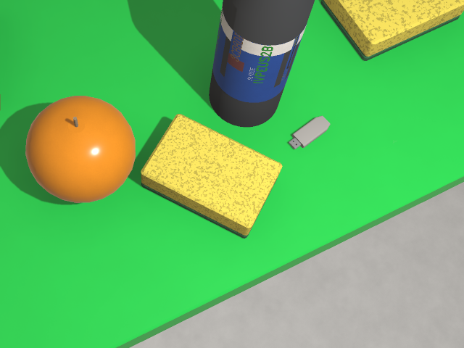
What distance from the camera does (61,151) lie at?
436 mm

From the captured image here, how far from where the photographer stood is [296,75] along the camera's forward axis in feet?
1.855

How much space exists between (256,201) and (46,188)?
151 millimetres

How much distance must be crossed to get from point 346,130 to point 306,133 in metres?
0.037

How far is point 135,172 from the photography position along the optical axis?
510 millimetres

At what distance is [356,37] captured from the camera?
1.878 ft

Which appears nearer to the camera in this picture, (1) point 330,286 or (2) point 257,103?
(2) point 257,103

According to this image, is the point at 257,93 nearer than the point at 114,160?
No

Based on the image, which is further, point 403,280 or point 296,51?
point 403,280

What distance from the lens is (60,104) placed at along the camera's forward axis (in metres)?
0.453

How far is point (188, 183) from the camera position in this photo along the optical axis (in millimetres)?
482

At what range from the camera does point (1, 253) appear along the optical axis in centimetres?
47.2

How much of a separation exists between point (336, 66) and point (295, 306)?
0.913 meters

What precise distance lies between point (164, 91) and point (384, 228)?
3.481ft

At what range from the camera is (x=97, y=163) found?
442 mm

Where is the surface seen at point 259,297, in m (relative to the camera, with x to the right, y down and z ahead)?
(0.059, 0.268, 1.401)

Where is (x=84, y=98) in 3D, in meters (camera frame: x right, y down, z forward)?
(-0.105, -0.054, 0.460)
